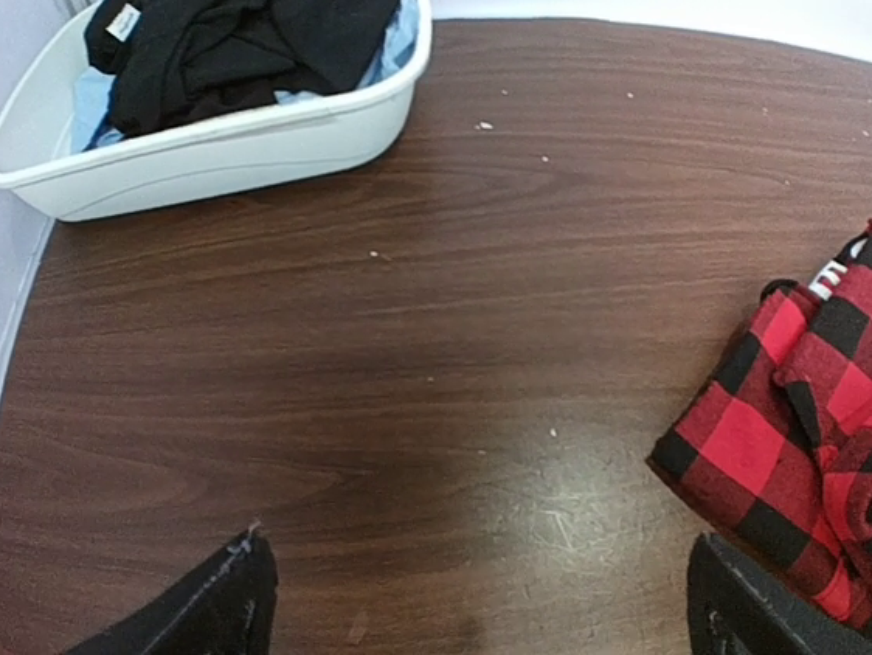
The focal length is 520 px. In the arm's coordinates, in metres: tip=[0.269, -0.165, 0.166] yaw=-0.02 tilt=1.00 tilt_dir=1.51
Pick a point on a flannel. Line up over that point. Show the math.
Flannel: pixel (835, 424)
Where the gripper would land: (460, 585)
Gap right in the image ~ 0.201 m
Gap up in the image ~ 0.063 m
Image right, in the arm's axes = (cos(yaw), sin(yaw)) = (cos(-0.02), sin(-0.02)) = (1.000, -0.020)
Image up, in the arm's axes = (-sin(yaw), cos(yaw)) = (0.020, 1.000)
Move = gap right * image right + gap up * image up = 0.201 * (1.000, -0.020) + 0.063 * (0.020, 1.000) = (0.202, 0.059) m
Target = tip + move = (0.269, -0.165) + (0.202, 0.059) = (0.471, -0.106) m
Distance to move = sqrt(0.202**2 + 0.059**2) = 0.210 m
Lined up before the move (within 0.02 m)? 0.210 >= 0.02, so no
